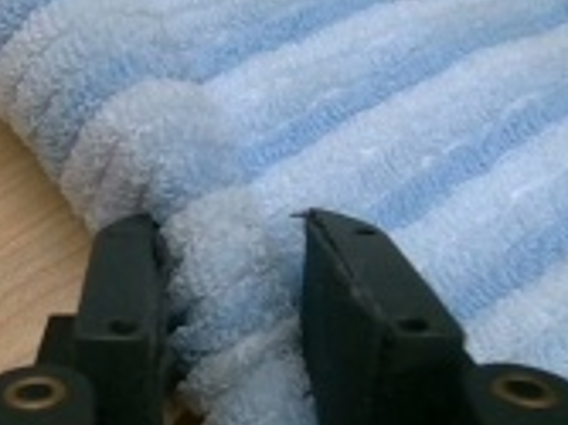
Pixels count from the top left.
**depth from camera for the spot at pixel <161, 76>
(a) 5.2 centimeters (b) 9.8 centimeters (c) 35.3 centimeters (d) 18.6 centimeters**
b

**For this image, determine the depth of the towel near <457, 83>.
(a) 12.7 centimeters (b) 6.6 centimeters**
a

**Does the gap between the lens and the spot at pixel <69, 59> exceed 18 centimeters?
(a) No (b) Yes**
a

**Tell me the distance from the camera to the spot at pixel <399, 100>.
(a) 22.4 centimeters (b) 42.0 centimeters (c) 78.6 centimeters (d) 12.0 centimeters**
d

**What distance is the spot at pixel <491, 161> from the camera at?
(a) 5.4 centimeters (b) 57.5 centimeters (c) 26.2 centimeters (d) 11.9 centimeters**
d

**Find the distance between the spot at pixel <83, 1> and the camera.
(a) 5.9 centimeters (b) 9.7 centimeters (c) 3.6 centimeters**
b

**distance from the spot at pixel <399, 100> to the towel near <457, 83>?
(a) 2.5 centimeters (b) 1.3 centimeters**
b

